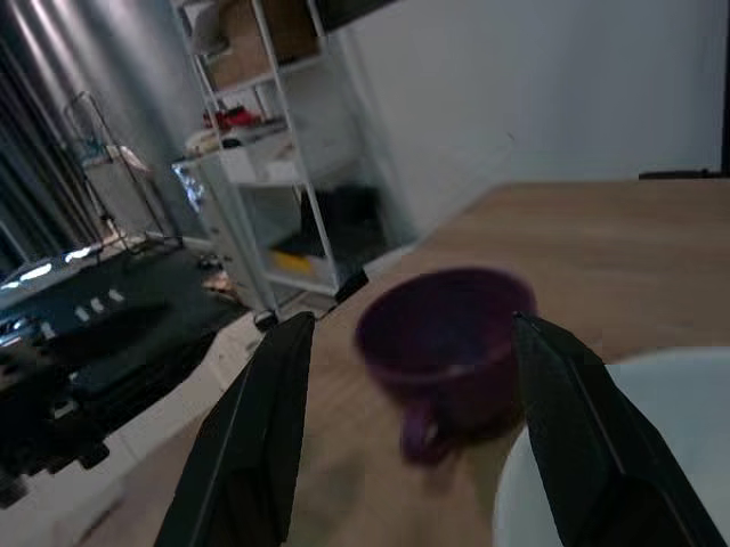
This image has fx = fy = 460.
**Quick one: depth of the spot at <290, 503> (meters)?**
Looks like 0.079 meters.

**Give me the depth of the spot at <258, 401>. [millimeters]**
Maybe 73 millimeters.

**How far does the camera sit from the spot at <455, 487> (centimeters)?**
20.9 centimeters, roughly.

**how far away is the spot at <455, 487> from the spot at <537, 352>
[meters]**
Estimated: 0.145 meters.

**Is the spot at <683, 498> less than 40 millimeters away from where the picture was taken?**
no

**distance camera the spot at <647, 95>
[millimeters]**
Looks like 899 millimeters.

